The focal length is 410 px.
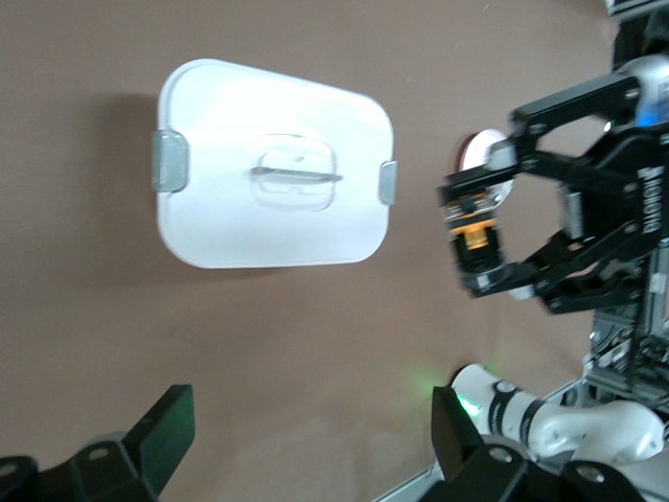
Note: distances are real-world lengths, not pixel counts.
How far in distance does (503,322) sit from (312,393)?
23.34 inches

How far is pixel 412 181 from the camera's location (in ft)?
2.74

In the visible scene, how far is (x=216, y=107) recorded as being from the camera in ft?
1.49

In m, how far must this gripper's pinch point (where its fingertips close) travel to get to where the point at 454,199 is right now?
0.15

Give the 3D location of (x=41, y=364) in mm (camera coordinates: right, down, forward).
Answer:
(-384, 141, 520)

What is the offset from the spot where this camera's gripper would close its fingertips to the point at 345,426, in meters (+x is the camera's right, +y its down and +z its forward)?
(0.026, 0.286, 0.659)

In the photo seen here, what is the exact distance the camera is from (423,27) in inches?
31.38

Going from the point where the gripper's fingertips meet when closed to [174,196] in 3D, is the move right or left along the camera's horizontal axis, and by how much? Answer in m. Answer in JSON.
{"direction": "left", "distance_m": 0.168}

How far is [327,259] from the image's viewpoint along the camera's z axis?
565 mm

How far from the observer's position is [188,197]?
0.45 meters

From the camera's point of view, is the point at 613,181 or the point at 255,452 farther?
the point at 255,452

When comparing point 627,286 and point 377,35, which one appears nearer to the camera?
point 627,286

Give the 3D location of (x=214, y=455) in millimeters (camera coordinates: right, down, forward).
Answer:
(-206, 334, 672)

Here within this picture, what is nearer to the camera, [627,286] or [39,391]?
[627,286]

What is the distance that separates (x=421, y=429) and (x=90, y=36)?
0.97 metres

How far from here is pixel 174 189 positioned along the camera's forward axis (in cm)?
43.8

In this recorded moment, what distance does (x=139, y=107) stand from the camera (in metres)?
0.54

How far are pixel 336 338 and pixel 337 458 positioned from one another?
10.22 inches

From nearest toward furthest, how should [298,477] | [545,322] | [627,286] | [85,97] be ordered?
[627,286], [85,97], [298,477], [545,322]

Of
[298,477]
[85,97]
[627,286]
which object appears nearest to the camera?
[627,286]

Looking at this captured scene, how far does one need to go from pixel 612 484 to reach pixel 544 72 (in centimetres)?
118.0

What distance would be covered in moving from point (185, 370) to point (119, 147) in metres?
0.34

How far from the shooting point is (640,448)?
28.08 inches

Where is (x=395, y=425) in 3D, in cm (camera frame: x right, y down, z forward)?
(13.0, 38.0, 90.5)

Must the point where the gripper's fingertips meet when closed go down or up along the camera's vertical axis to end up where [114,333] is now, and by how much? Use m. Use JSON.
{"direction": "down", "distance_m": 0.046}

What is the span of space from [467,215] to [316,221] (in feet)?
1.04

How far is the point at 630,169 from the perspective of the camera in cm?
23.2
